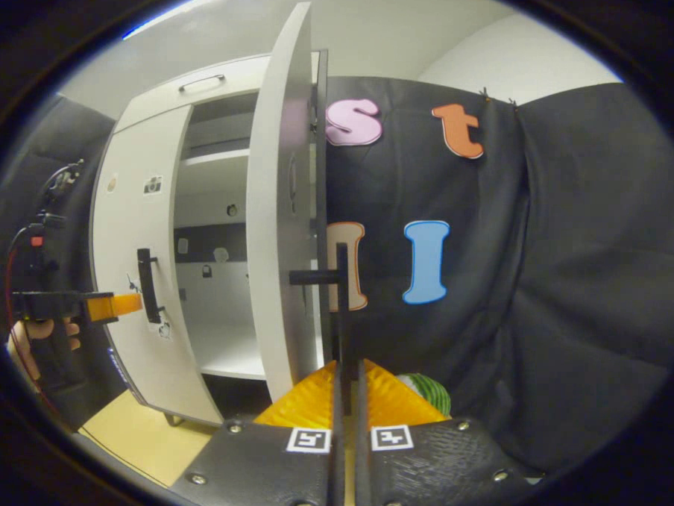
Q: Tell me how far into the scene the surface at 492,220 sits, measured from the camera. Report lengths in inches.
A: Around 20 in.
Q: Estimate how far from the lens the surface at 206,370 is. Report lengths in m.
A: The camera is 0.35 m from the surface at 206,370.
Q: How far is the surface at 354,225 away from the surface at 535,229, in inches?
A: About 19 in.
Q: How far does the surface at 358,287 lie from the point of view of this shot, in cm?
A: The surface at 358,287 sits about 54 cm away.
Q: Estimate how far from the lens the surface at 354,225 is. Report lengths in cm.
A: The surface at 354,225 sits about 52 cm away.
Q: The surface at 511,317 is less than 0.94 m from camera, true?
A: yes
